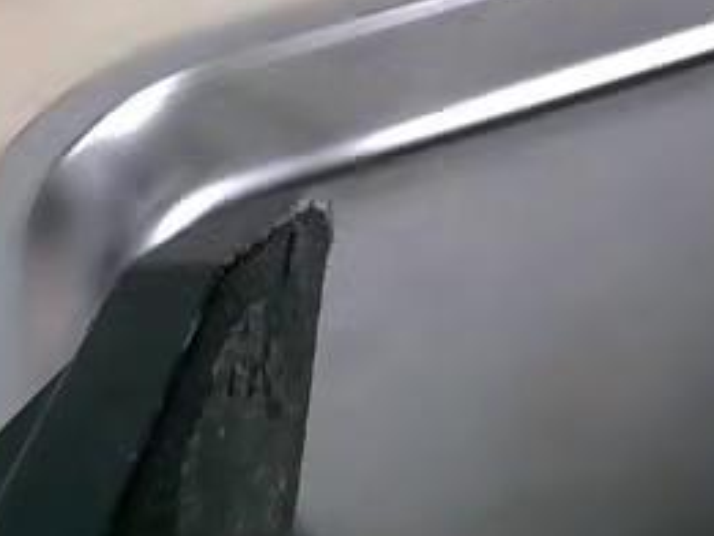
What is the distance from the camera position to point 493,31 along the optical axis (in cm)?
24.1

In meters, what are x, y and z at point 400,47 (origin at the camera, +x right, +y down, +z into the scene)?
(0.010, -0.049, 0.241)

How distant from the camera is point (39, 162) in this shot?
248mm

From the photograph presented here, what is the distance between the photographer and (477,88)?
24.3 cm

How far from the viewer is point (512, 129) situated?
0.245m

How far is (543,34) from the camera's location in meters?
0.242

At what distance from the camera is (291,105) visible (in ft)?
0.775

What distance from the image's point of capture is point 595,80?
24.5 cm

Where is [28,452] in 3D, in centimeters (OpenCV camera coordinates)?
(-1.8, 1.0, 6.7)

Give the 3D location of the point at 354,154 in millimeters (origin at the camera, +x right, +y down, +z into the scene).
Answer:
(0, -25, 243)

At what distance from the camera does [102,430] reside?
6.7 cm

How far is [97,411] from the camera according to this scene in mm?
68
